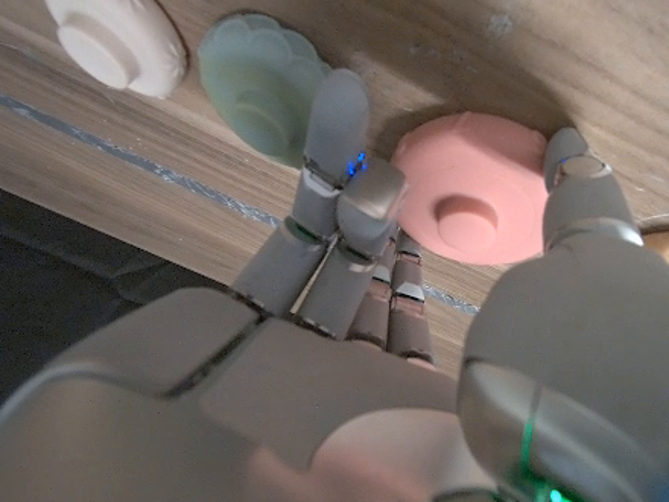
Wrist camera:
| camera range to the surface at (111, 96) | 22.8 centimetres |
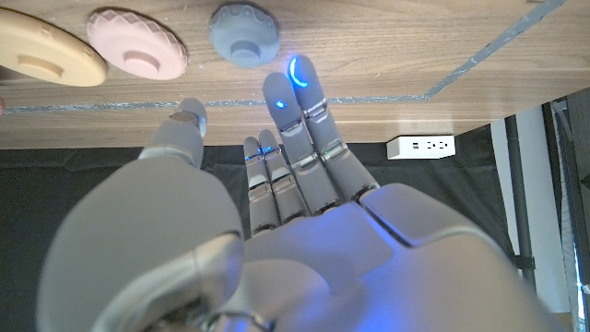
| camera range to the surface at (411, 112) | 37.3 centimetres |
